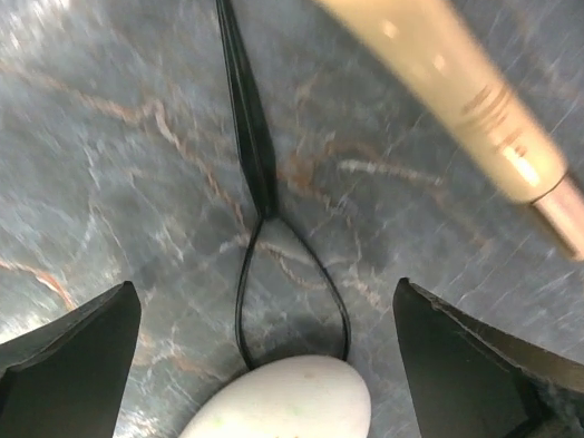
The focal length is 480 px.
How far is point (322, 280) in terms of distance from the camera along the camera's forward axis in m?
0.162

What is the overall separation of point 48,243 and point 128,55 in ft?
0.210

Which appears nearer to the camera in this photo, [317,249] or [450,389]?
[450,389]

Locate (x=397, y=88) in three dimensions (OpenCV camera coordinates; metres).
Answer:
(0.030, -0.037, 0.140)

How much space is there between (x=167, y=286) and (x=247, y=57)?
0.077 m

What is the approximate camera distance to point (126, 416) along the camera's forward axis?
0.176 m

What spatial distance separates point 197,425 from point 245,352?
0.096 ft

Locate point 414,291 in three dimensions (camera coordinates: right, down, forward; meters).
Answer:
(0.033, 0.020, 0.133)

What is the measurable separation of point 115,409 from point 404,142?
11.1 centimetres

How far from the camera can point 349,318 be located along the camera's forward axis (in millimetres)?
169

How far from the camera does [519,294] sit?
17.1 cm

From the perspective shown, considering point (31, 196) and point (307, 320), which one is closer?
point (31, 196)

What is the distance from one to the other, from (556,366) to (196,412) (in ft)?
0.441

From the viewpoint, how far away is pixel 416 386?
12.8cm

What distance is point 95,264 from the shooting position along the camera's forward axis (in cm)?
15.2

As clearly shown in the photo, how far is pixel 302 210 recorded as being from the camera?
0.498 feet

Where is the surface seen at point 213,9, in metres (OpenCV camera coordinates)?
(-0.021, -0.055, 0.128)

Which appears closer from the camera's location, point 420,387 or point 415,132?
point 420,387

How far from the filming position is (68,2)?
0.407 feet

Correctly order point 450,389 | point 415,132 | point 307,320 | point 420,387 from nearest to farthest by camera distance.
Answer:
point 450,389
point 420,387
point 415,132
point 307,320

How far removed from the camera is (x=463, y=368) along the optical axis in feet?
0.318

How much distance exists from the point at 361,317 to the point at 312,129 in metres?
0.068

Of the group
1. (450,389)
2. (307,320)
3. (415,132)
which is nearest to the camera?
(450,389)
